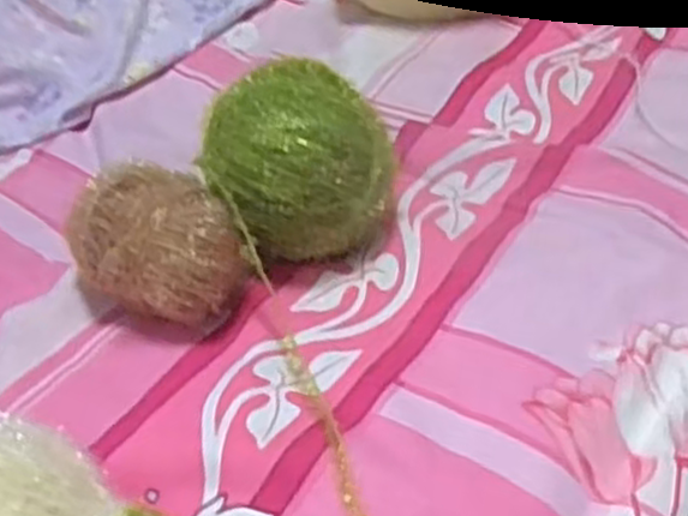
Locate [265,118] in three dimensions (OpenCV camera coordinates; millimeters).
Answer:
(-40, -71, 461)

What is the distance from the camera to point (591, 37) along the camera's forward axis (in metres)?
0.653

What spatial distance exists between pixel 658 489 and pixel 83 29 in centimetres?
50.1

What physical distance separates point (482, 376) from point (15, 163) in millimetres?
351

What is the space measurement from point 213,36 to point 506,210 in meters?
0.292

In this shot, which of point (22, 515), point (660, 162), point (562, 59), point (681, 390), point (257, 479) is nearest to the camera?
point (22, 515)

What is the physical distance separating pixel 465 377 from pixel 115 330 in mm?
185

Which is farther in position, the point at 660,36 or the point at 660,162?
the point at 660,36

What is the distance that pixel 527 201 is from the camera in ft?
1.719

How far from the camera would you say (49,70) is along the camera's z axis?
642mm

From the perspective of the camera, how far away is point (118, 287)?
0.462 metres

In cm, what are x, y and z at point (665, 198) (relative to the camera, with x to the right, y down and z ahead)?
(18.4, -3.4, 52.3)

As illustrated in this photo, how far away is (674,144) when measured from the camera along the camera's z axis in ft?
1.852

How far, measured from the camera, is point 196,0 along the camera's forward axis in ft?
2.304

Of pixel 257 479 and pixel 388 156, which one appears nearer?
pixel 257 479

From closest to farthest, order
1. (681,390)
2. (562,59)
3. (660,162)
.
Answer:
1. (681,390)
2. (660,162)
3. (562,59)

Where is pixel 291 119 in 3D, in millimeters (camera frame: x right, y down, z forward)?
(-27, -70, 461)

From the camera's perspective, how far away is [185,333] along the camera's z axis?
47.5 cm

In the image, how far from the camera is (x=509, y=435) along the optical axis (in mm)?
415

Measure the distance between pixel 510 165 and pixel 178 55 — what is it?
26.9 cm

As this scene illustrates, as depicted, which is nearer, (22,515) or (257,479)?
(22,515)

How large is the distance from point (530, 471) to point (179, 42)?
0.423 metres

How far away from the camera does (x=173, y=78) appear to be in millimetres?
658
